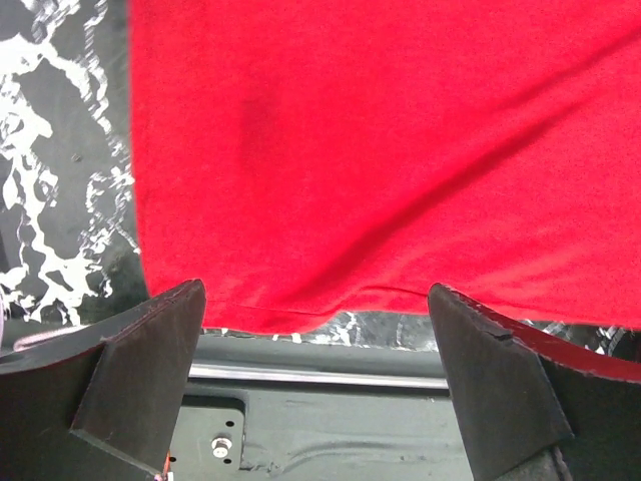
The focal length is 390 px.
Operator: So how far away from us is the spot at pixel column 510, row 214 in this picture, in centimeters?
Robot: It's about 22.6cm away.
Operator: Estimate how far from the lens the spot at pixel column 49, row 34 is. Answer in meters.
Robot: About 0.176m from the camera.
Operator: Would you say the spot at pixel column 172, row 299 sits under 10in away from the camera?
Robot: yes
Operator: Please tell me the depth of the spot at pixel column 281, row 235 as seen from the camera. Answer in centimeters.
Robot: 22.3cm.
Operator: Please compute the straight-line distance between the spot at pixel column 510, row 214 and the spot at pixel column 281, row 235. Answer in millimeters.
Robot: The distance is about 133mm.
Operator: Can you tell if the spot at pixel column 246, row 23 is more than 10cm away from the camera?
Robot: yes
